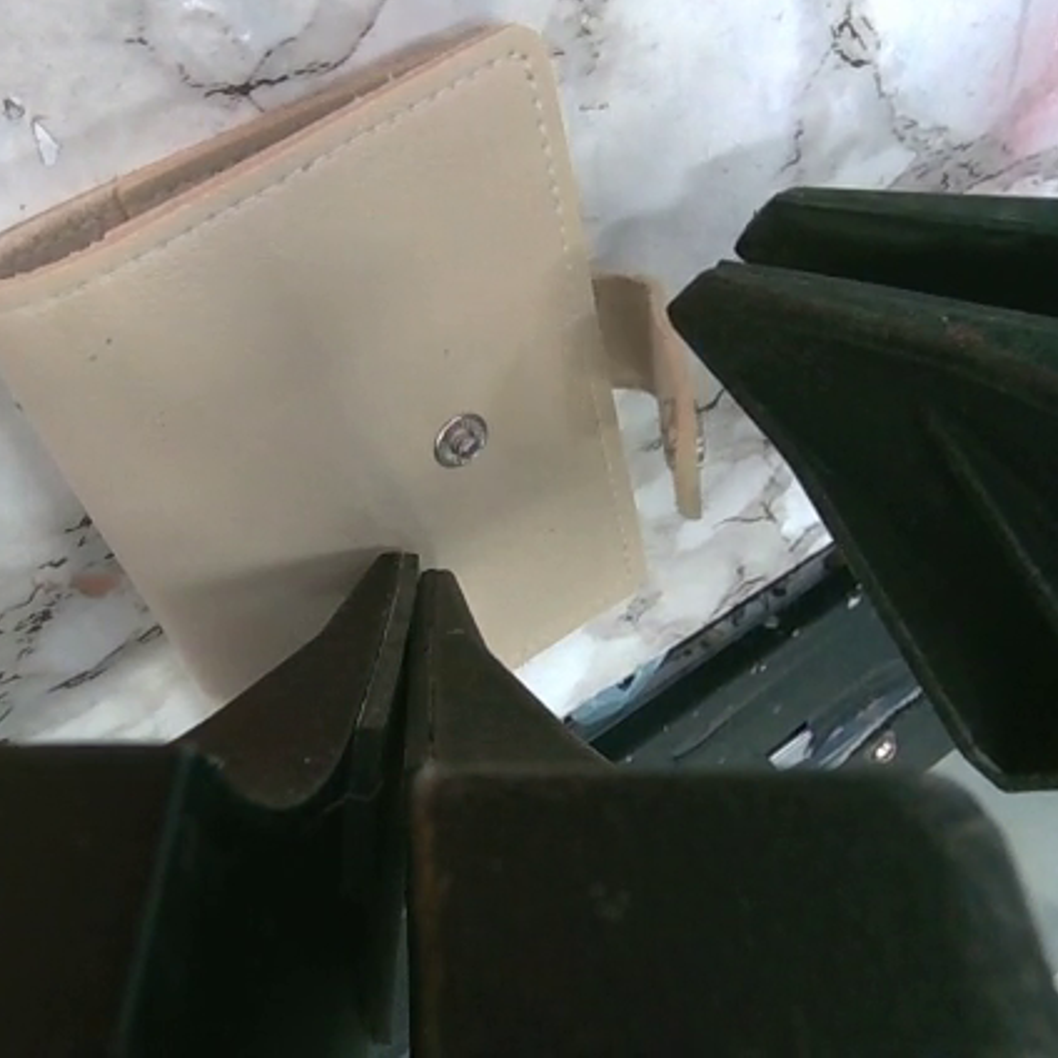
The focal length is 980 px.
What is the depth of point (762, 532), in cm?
22.6
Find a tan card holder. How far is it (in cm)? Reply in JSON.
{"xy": [303, 348], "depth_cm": 12.1}
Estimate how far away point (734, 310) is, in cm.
13.0
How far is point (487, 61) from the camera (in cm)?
11.6
